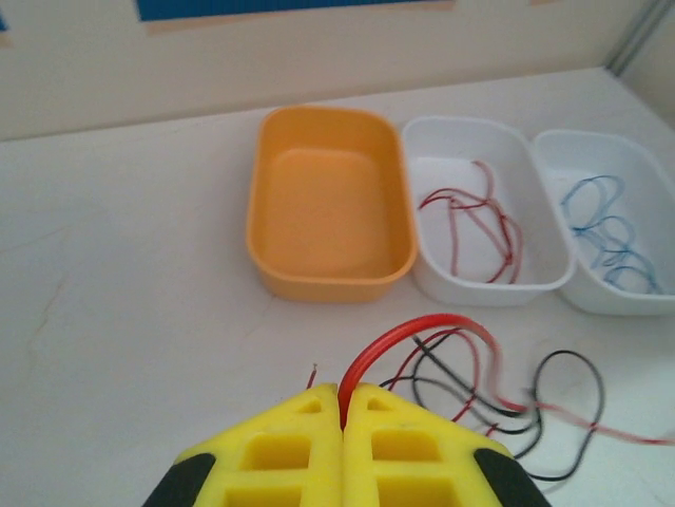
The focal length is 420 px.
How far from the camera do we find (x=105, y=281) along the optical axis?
0.413m

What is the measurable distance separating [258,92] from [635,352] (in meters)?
0.556

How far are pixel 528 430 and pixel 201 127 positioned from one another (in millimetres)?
517

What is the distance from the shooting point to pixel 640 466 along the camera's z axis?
37.2cm

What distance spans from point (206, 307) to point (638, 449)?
0.429 metres

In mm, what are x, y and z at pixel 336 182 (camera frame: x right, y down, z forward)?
(-2, -88, 518)

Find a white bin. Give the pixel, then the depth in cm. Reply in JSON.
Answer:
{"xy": [490, 286], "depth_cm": 38.6}

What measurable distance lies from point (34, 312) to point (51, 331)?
0.092ft

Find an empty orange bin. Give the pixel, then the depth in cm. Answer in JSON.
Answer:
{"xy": [328, 283], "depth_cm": 37.0}

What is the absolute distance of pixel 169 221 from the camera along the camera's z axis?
0.461m

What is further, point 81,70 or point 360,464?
point 81,70

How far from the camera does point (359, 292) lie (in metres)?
0.394

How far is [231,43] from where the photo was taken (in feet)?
1.661

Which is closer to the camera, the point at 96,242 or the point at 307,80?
the point at 96,242

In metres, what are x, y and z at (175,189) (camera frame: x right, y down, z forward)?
(-0.192, -0.074, 0.487)

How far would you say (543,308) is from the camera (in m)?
0.454

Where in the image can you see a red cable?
(422, 322)

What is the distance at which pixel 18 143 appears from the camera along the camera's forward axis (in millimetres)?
500

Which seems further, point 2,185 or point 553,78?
point 553,78

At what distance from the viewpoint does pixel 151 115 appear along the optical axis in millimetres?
543
